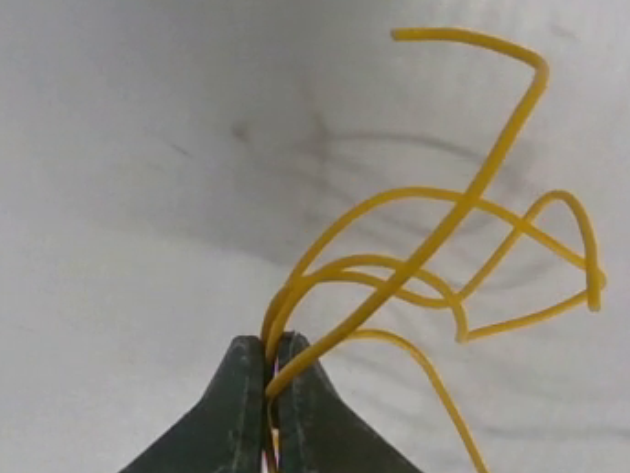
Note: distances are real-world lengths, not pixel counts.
### What distance is there between the point at 367,140 and the point at 511,182? Roughly is fine.
32 mm.

### What distance is there between the point at 26,107 and the point at 455,367? Roughly is fine.
113 mm.

### What distance is there between the point at 367,418 and the point at 438,77? Roughly is fine.
86 mm.

### Depth-wise, which is further back, the point at 367,418 or the point at 438,77?
The point at 367,418.

### What's the z-distance of the point at 167,404 from the camera? Roughly is fine.
193 mm.

### So which is further, the point at 367,140 or the point at 455,367?
The point at 455,367.

